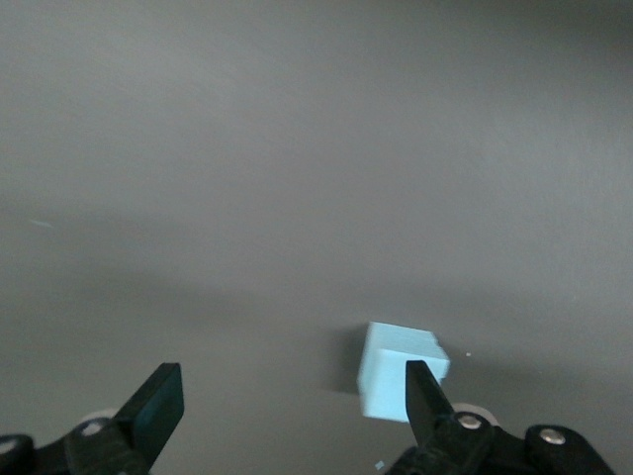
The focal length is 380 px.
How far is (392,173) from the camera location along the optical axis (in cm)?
34.5

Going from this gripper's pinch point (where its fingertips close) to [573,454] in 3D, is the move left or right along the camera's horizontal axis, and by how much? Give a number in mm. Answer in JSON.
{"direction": "right", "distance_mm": 71}

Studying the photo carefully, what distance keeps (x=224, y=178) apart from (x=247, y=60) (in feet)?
0.34

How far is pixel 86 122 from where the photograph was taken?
34.5cm

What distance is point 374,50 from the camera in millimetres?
328

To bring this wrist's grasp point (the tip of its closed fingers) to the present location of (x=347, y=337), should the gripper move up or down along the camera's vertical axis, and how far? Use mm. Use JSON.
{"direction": "down", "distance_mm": 31}

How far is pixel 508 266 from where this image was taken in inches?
14.08

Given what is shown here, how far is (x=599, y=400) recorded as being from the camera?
377 millimetres

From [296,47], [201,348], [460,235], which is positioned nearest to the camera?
[296,47]

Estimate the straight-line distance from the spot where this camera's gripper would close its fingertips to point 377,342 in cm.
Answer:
18.2

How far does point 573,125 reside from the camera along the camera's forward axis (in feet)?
1.10

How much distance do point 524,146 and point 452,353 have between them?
20.4cm

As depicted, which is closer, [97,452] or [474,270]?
[97,452]

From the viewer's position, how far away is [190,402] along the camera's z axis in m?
0.39

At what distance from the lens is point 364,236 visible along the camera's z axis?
356 mm

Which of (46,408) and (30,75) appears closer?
(30,75)

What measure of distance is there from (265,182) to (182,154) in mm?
80

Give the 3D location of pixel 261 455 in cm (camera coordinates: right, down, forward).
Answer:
(-6.0, 22.2, 39.6)

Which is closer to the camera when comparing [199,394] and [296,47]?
[296,47]

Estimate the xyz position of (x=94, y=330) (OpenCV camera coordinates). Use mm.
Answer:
(-224, 88, 378)

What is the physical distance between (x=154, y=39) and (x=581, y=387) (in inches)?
20.34

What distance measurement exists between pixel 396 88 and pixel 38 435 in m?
0.50

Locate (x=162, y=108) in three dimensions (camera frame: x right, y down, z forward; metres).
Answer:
(-0.140, -0.119, 0.341)

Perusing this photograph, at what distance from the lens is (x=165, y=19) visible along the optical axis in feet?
1.08

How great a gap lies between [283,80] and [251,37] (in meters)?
0.04

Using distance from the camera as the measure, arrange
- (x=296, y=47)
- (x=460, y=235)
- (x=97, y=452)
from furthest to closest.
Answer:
1. (x=460, y=235)
2. (x=296, y=47)
3. (x=97, y=452)

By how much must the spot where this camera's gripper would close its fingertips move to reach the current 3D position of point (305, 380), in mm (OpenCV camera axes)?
(-4, 76, 217)
